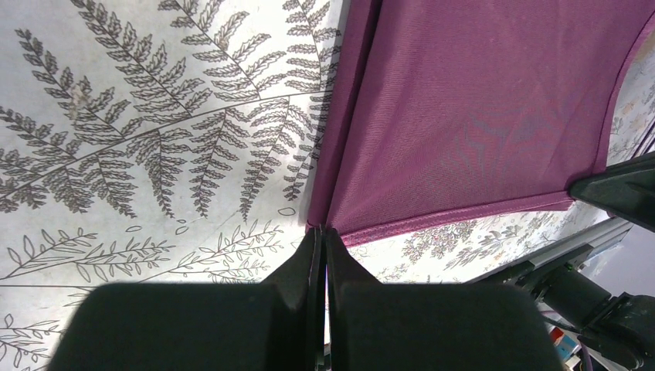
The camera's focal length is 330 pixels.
I'm trying to figure out if the spot at (607, 352) or the spot at (464, 44) is closer to the camera. Which? Answer: The spot at (464, 44).
Tell me: the spot at (425, 114) or the spot at (217, 204), which is nearer the camera? Answer: The spot at (217, 204).
farther from camera: the spot at (386, 161) or the spot at (601, 124)? Answer: The spot at (601, 124).
Estimate depth: the spot at (217, 133). Use millimeters. Answer: Roughly 118 mm.
Measure the straight-line distance from the spot at (217, 204) to the spot at (607, 352). Use millimeters. Answer: Roughly 490 mm.
